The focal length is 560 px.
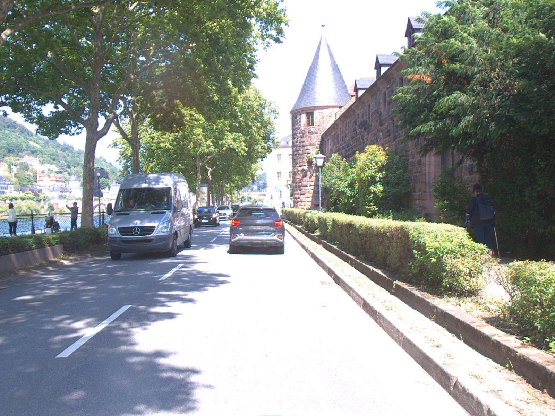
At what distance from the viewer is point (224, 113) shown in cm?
3977

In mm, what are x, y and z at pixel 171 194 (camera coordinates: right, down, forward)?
(-3557, -443, 18725)

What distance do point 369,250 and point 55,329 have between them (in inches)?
283

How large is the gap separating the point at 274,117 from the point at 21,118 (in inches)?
1414

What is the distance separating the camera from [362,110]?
4170 centimetres

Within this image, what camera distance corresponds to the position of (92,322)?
7272 mm

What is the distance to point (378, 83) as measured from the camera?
35.4m

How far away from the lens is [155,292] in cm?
972

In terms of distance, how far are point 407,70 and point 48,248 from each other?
1100cm

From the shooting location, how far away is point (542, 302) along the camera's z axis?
16.7 ft

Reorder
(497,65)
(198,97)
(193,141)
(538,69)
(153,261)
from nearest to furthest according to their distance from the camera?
1. (538,69)
2. (497,65)
3. (153,261)
4. (198,97)
5. (193,141)

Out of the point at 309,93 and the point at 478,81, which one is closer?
the point at 478,81

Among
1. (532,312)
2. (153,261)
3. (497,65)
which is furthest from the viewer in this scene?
(153,261)

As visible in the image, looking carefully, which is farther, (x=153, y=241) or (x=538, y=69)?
(x=153, y=241)

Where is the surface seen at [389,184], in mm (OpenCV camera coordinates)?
(6153, -1257, 31020)

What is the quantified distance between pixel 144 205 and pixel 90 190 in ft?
34.1

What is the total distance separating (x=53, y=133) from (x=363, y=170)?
2301 cm

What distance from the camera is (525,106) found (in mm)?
10885

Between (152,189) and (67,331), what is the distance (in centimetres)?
1137

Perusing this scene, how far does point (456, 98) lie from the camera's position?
1221 cm

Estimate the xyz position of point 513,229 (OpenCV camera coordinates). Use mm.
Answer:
(5703, 489, 13593)

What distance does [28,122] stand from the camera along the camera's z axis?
115ft

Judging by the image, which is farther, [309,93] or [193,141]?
[309,93]
